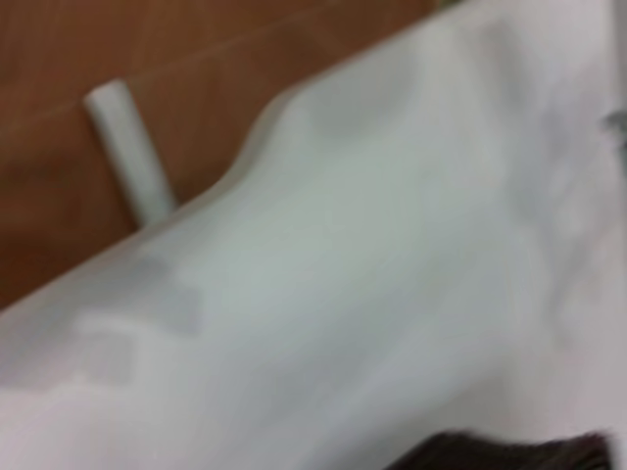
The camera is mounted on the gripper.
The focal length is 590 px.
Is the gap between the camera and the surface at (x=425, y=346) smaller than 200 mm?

Nope.

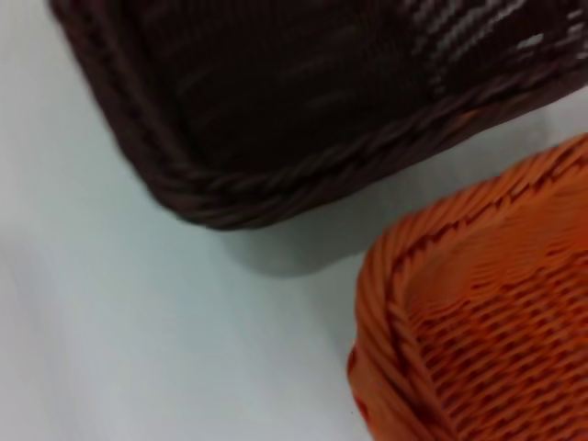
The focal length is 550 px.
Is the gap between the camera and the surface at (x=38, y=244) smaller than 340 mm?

Yep.

